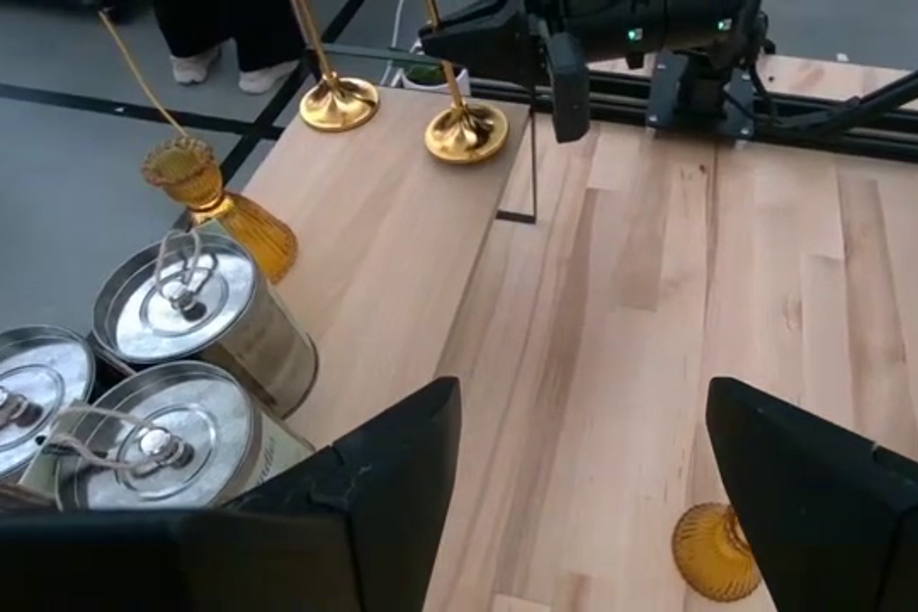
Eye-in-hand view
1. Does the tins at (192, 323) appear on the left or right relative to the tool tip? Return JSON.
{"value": "left"}
